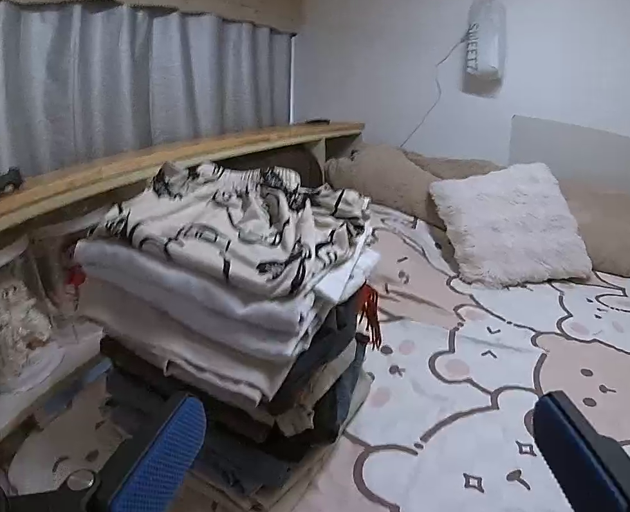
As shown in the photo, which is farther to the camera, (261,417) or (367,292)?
(367,292)

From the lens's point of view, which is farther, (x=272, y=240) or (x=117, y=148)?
(x=117, y=148)

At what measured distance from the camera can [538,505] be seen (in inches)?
12.95

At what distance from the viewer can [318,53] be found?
4.790ft

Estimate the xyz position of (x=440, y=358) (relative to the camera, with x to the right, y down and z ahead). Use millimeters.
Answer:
(214, 176, 637)

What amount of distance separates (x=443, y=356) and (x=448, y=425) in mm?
176

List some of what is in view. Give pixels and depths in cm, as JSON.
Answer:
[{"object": "wooden shelf", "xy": [48, 196], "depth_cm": 45.5}]

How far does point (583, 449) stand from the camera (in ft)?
0.224

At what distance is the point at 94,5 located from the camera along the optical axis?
685 mm

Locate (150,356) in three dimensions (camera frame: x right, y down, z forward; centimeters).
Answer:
(-14.8, 8.6, 32.2)

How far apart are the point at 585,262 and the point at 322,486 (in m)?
0.899

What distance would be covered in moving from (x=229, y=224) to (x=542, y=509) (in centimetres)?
46.7

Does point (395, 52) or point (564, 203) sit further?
point (395, 52)

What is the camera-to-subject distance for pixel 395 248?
0.932 metres

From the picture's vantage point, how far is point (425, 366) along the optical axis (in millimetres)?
622

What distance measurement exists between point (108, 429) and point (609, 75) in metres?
1.646

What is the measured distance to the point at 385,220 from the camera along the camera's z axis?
3.492ft

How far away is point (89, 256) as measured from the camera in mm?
352
